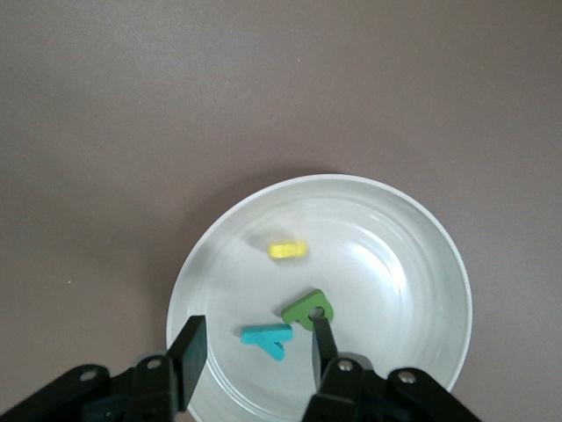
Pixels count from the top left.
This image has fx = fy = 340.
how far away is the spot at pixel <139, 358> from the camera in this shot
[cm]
Its depth is about 22.8 cm.
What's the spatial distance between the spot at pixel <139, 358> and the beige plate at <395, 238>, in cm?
About 19.1 cm, straight-line.
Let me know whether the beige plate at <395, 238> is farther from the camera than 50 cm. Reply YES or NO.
NO
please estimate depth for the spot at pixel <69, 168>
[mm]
The spot at pixel <69, 168> sits about 209 mm away.
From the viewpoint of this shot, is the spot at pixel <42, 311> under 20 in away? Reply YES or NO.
YES
